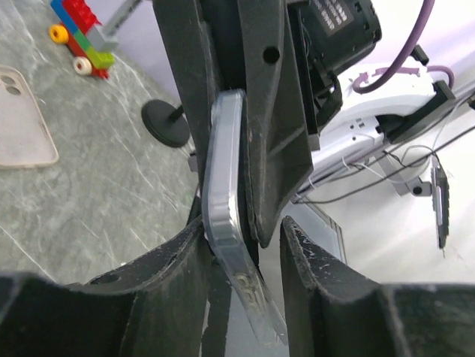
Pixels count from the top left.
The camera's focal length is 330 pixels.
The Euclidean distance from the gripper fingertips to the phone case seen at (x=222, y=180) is 1.9 in.
